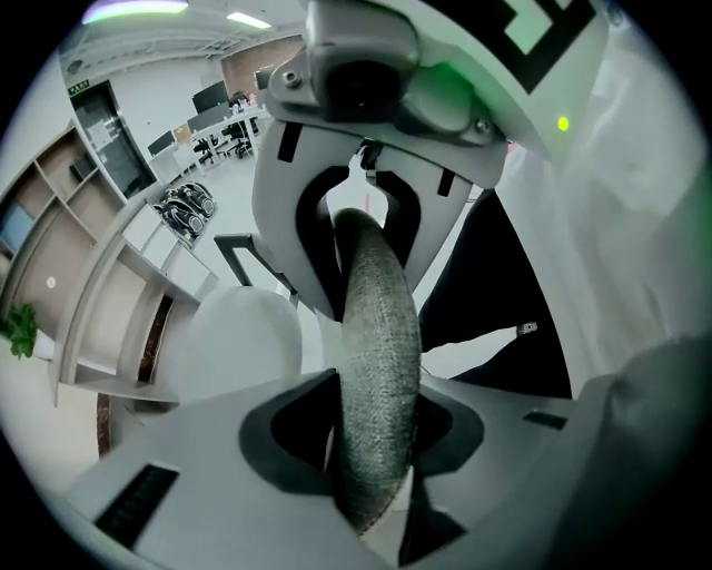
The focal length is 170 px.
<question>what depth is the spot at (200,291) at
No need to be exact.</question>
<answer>Around 84 centimetres.</answer>
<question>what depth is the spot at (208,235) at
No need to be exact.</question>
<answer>Around 122 centimetres.</answer>
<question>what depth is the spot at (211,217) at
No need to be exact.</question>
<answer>Around 134 centimetres.</answer>
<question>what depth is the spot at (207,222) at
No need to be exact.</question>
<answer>Around 130 centimetres.</answer>
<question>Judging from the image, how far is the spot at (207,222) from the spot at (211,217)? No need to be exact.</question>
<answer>About 7 centimetres apart.</answer>
